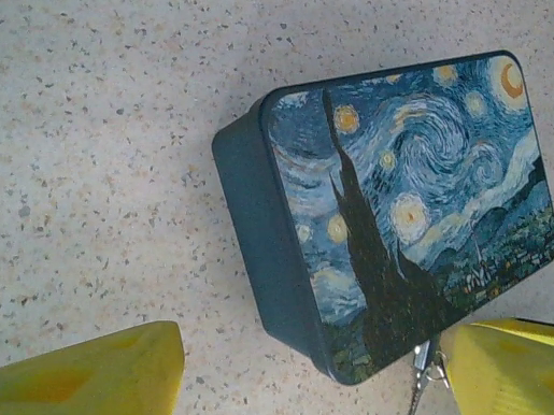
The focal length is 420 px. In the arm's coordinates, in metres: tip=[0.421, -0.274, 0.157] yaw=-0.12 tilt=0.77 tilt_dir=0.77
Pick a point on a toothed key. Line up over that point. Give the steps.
Toothed key: at (420, 387)
Going straight down, the gripper lands at: (173, 284)
Gap right in the image ≈ 0.169 m
Gap up in the image ≈ -0.080 m
Image right, in the arm's axes = (cos(yaw), sin(yaw)) = (cos(-0.12), sin(-0.12)) = (0.993, -0.120)
Image up, in the arm's axes = (-sin(yaw), cos(yaw)) = (0.120, 0.993)
Move = gap right × image right + gap up × image up = 0.169 × (0.993, -0.120) + (-0.080) × (0.120, 0.993) = (0.158, -0.100) m
Target = tip + move = (0.421, -0.274) + (0.158, -0.100) = (0.579, -0.374) m
Length of the move = √(0.158² + (-0.100)²) = 0.187 m
Lined up before the move (within 0.02 m)? 0.187 ≥ 0.02, so no
